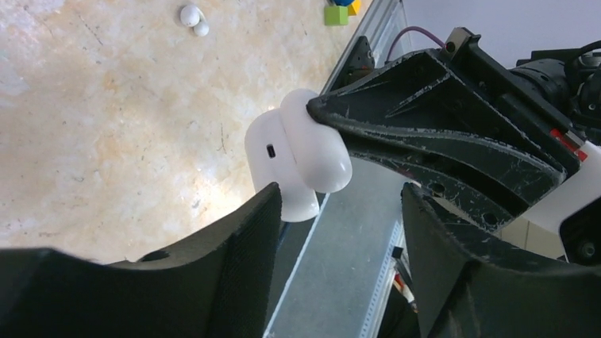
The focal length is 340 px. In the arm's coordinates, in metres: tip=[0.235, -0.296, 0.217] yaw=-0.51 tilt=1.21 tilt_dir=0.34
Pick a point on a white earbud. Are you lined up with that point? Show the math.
White earbud: pixel (192, 18)
Where the gripper would land if lowered straight down: (315, 188)
Gap right in the image ≈ 0.070 m, ignoring height (the point only appears left of the landing spot because of the viewpoint)
Gap up in the image ≈ 0.116 m
Image right, in the arm's axes = (cos(yaw), sin(yaw)) = (cos(-0.51), sin(-0.51)) = (0.873, -0.488)
Image up, in the arm's axes = (-sin(yaw), cos(yaw)) = (0.488, 0.873)
Move = gap right * image right + gap up * image up = 0.070 * (0.873, -0.488) + 0.116 * (0.488, 0.873) = (0.118, 0.067) m
New position = tip + move = (0.235, -0.296) + (0.118, 0.067) = (0.353, -0.229) m
Distance to move = sqrt(0.118^2 + 0.067^2) = 0.136 m
Lined up (within 0.02 m)? 0.136 >= 0.02, so no
